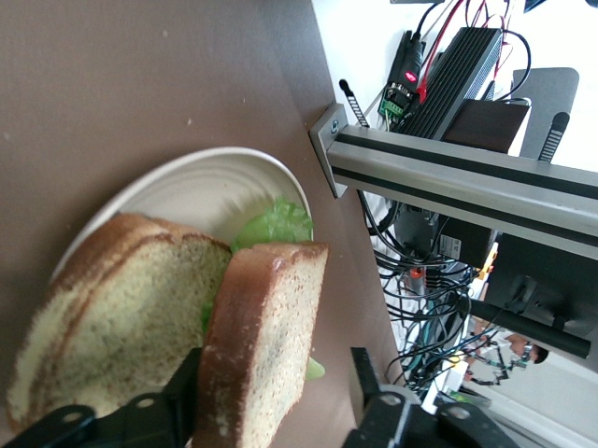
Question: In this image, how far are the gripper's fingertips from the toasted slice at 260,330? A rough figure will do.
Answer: approximately 4cm

